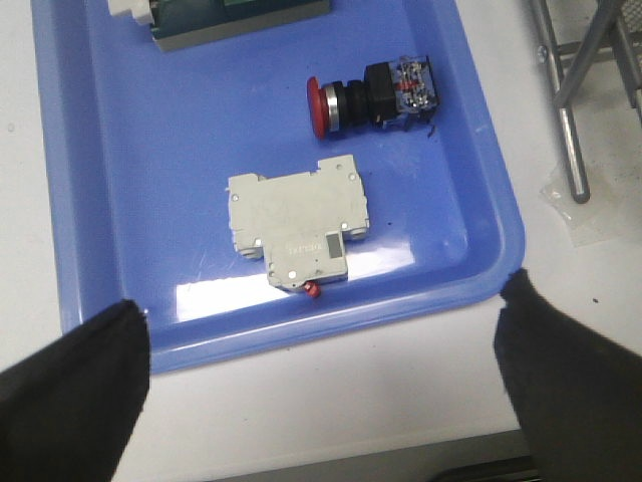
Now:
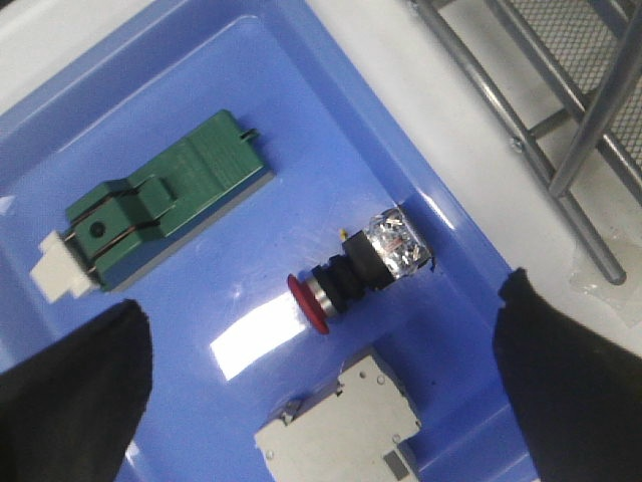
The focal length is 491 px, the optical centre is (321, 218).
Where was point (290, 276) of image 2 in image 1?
[312, 78]
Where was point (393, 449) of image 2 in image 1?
[337, 232]
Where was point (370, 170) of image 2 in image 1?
[413, 38]
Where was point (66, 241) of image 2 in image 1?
out of view
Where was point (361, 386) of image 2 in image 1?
[334, 175]
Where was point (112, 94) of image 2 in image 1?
out of view
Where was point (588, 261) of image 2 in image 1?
[562, 179]
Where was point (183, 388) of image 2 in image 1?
[179, 146]
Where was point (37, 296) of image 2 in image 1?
[94, 27]
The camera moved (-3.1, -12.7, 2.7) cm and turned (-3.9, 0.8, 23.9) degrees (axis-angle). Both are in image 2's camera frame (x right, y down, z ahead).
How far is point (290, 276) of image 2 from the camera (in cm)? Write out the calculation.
In image 1: (312, 78)
Lens distortion: small
With the camera's turn undone = (312, 78) rotated by (3.9, -0.8, -23.9) degrees = (241, 59)
Parallax in y = 59 - 276 = -217 px
Pixels from centre = 59 - 218 = -159 px
Depth = (focal length * move down - pixels from centre * move ahead) / parallax = (491 * (-12.7) - (-159) * 2.7) / (-217) = (-6235.7 - (-429.3)) / (-217) = -5806.4 / (-217) = 26.8 cm
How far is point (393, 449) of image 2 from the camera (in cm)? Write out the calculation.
In image 1: (337, 232)
Lens distortion: small
With the camera's turn undone = (337, 232) rotated by (3.9, -0.8, -23.9) degrees = (328, 193)
Parallax in y = 193 - 449 = -256 px
Pixels from centre = 193 - 218 = -25 px
Depth = (focal length * move down - pixels from centre * move ahead) / parallax = (491 * (-12.7) - (-25) * 2.7) / (-256) = (-6235.7 - (-67.5)) / (-256) = -6168.2 / (-256) = 24.1 cm
